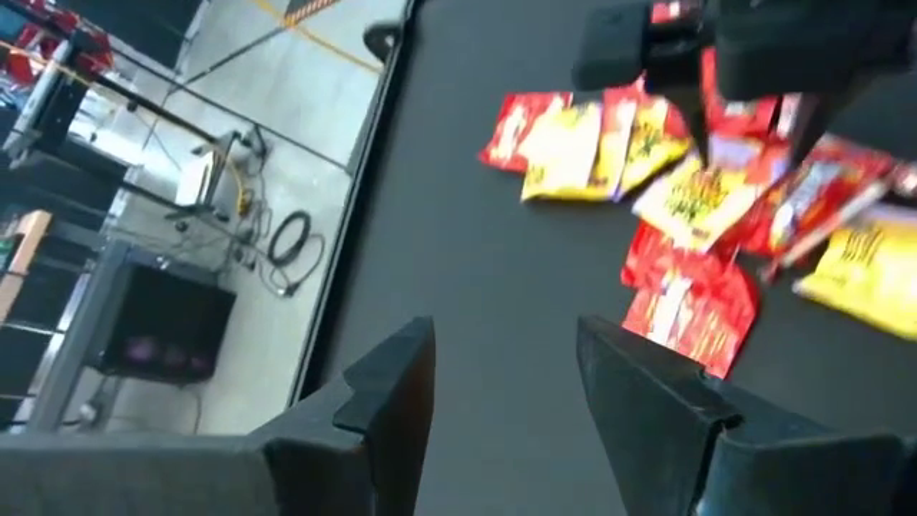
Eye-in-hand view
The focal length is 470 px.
From the hand's current position, the yellow packet at (861, 281) is to the right.
For the fingertips to be even with the yellow packet at (861, 281), the arm must advance 13.6 centimetres.
